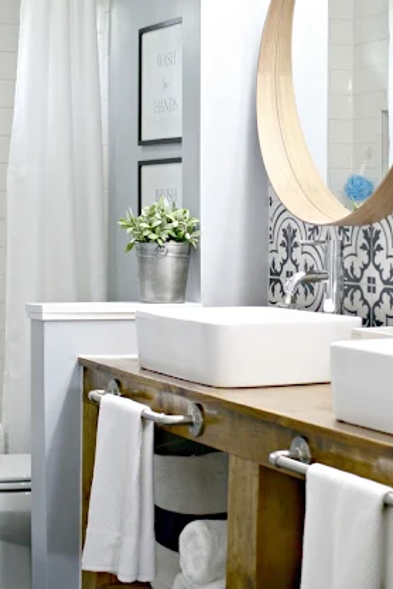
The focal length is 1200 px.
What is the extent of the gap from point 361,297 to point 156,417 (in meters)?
0.64

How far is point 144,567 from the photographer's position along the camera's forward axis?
281 centimetres

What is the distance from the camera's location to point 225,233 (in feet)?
11.4

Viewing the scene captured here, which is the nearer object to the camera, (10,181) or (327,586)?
(327,586)

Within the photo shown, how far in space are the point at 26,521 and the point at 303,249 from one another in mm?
1241

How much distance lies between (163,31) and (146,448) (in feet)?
6.37

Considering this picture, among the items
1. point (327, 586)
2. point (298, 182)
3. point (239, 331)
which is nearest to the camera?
point (327, 586)

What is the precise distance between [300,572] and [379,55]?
1257 mm

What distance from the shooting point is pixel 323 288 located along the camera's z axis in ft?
10.6

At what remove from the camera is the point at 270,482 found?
2.40 metres

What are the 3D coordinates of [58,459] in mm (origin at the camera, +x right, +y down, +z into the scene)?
(-385, 462, 3371)

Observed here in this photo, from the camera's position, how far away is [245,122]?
346 centimetres

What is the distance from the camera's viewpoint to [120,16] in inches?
183

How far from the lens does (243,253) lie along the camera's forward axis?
3.49 m

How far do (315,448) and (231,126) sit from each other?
4.77 feet

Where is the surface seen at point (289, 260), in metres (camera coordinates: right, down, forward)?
(0.26, -0.10, 3.41)

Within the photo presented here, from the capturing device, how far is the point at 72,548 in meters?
3.38

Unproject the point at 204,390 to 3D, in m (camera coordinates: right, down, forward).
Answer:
(0.02, 0.21, 2.66)

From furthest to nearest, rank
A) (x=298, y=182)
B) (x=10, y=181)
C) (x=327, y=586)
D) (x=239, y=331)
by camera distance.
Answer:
(x=10, y=181) → (x=298, y=182) → (x=239, y=331) → (x=327, y=586)

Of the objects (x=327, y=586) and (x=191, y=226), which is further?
(x=191, y=226)

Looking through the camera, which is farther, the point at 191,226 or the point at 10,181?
the point at 10,181

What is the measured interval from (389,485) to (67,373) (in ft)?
4.97

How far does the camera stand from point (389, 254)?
2.91m
